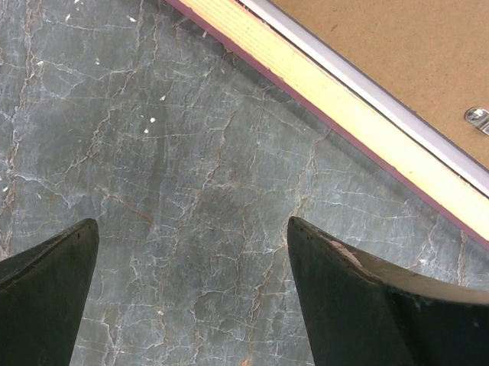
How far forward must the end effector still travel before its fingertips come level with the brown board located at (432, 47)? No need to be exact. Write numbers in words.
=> Eight centimetres
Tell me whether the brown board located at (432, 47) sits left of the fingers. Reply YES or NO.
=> NO
